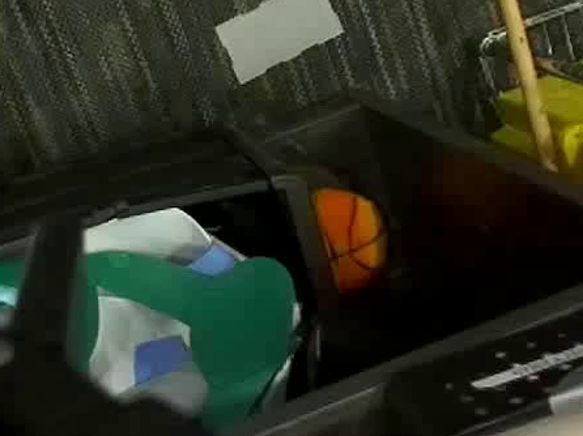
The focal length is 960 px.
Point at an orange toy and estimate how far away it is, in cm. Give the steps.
Location: (348, 216)
Endpoints: (342, 190), (367, 283)
Apparent span = √((367 − 342)² + (283 − 190)²) = 96 px
Physical span ≈ 12.7 cm
Depth = focal length × physical span ÷ apparent span = 960 × 12.7 ÷ 96 = 127.0 cm
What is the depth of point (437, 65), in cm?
153.1
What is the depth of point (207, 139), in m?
1.24
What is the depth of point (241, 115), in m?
1.49
